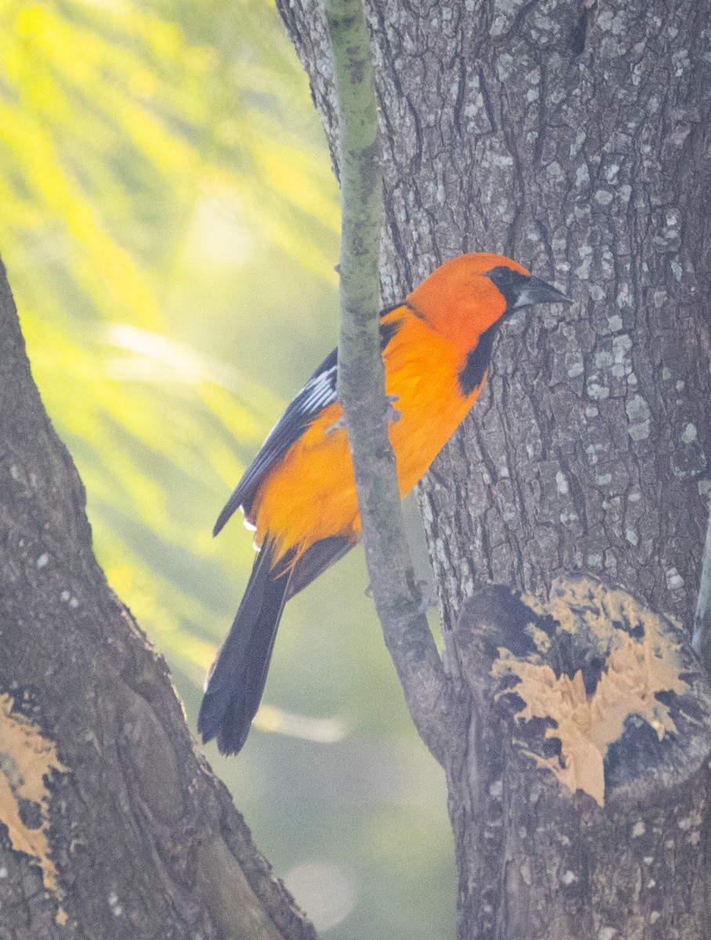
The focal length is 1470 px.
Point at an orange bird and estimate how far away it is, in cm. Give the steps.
Position in the image: (321, 460)
Edge pixels: (197, 728), (494, 258)
Apparent size = sqrt((494 - 197)^2 + (728 - 258)^2) = 556 px
Real size: about 22.3 cm
Distance from the camera = focal length * real size / apparent size = 1470 * 22.3 / 556 = 59.0 cm
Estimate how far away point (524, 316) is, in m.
0.58
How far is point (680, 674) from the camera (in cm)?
50.1
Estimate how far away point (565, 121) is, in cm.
56.5
